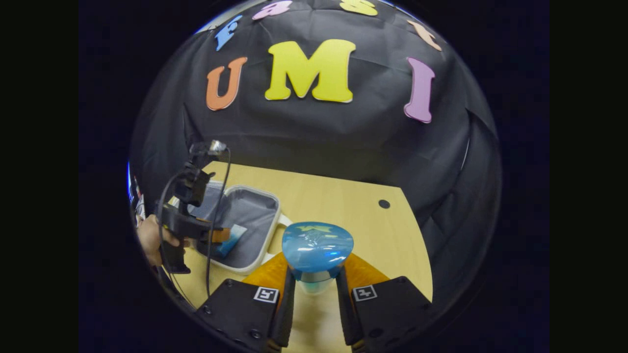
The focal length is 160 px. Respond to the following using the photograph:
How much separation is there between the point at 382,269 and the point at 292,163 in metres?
0.629

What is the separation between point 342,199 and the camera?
1.995 ft

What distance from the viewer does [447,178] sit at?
0.654 meters

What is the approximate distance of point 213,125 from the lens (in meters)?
0.656

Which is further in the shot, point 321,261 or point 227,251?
point 227,251

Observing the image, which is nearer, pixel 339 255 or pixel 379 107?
pixel 339 255

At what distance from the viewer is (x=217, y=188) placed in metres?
0.547

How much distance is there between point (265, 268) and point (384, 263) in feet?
1.299

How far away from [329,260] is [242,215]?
438 millimetres

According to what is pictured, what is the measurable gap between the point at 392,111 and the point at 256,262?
73.5 centimetres

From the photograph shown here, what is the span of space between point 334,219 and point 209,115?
0.838m

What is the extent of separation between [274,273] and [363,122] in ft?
2.136

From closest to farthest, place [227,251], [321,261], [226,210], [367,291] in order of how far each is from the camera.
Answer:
[367,291]
[321,261]
[227,251]
[226,210]

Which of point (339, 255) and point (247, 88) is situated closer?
point (339, 255)

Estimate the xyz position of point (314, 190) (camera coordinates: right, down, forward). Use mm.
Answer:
(10, -3, 647)

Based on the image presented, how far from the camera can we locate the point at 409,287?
0.061m

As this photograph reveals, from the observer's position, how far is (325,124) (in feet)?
1.992

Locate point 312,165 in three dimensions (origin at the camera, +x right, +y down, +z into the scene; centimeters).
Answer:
(0.0, -13.7, 75.1)

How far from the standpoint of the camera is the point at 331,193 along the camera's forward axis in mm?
639

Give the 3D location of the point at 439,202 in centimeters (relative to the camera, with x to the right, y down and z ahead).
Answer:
(78.2, 7.9, 76.7)

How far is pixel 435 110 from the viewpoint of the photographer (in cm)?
46.3

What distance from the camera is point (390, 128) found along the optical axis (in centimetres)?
56.8

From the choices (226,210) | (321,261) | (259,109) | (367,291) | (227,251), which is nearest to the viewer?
(367,291)
